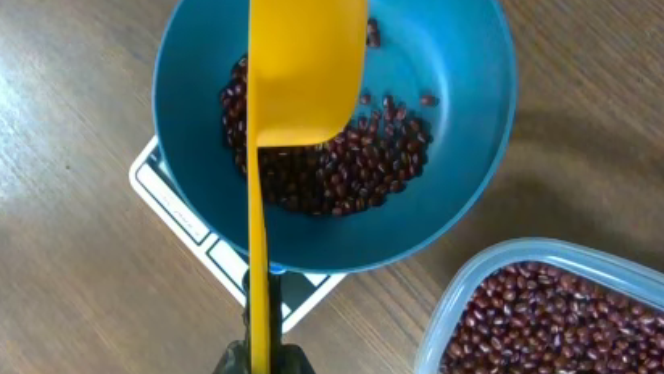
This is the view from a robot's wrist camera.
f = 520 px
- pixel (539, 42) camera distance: 32.4cm.
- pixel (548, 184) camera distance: 32.5cm.
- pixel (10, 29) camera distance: 37.3cm.
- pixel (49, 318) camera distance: 37.6cm.
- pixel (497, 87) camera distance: 24.0cm.
